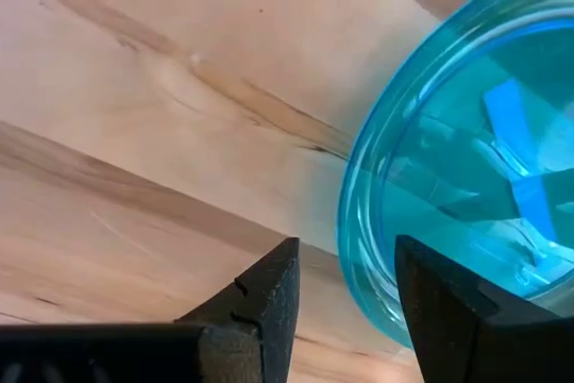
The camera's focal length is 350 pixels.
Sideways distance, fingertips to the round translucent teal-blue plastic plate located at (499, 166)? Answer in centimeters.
Right: 6.6cm.

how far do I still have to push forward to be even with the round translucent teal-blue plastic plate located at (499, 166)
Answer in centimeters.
4.4cm.

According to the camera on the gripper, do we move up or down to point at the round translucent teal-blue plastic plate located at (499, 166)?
Up.

